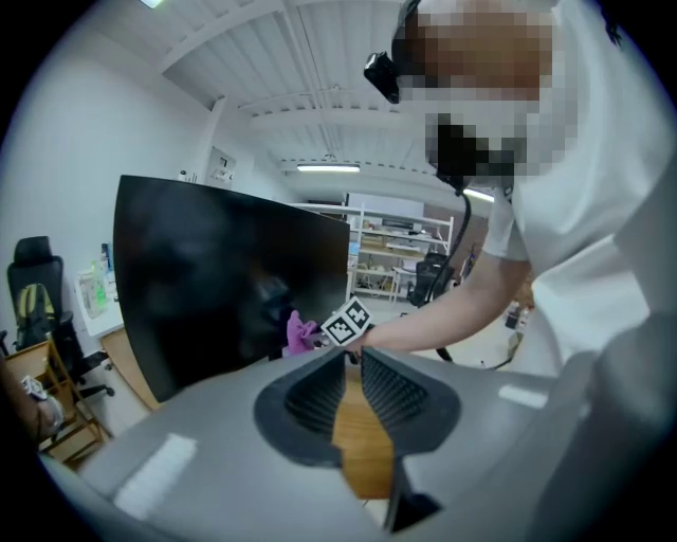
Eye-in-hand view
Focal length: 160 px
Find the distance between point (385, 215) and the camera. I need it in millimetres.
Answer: 3046 mm
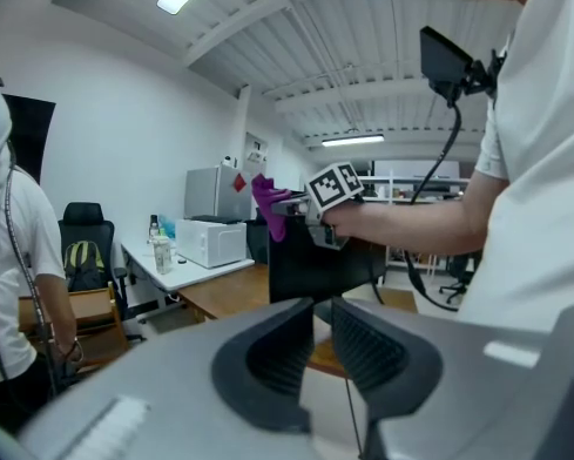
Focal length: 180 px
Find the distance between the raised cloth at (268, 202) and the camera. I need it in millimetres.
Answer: 392 mm
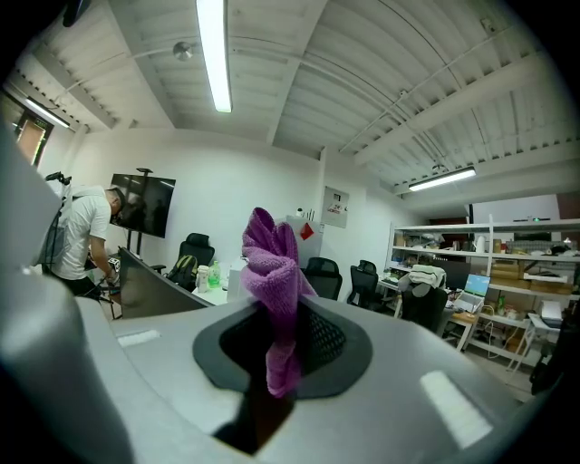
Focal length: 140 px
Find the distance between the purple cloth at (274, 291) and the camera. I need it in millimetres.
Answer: 72 mm
